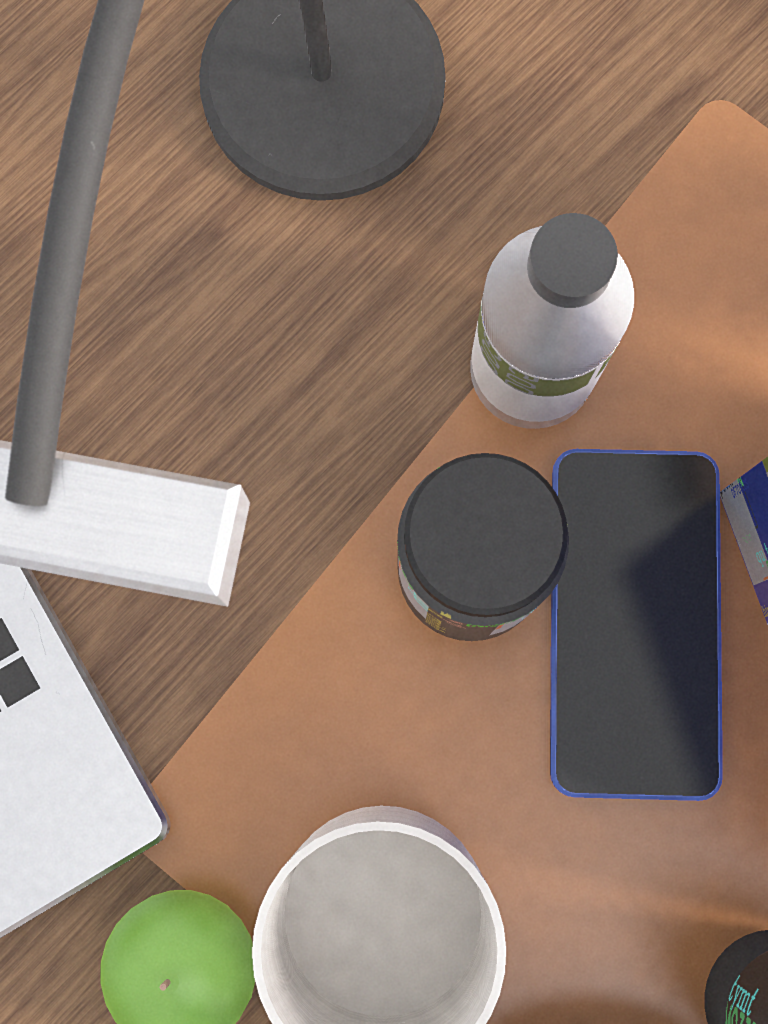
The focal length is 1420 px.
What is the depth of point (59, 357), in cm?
30.3
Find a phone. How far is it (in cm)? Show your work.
Location: (637, 627)
Endpoints: (636, 450), (636, 798)
Size in pixels = 798 - 450 = 348 px
Actual size ≈ 15.0 cm
Distance = focal length × actual size / size in pixels = 1420 × 15.0 / 348 = 61.2 cm
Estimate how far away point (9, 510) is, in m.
0.310
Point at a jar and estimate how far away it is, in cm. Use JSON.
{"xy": [480, 546], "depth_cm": 50.6}
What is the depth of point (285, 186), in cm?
63.9
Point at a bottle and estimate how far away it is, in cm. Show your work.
Location: (550, 321)
Endpoints: (485, 285), (612, 354)
Size in pixels = √((612 - 485)² + (354 - 285)²) = 145 px
Actual size ≈ 5.4 cm
Distance = focal length × actual size / size in pixels = 1420 × 5.4 / 145 = 52.9 cm
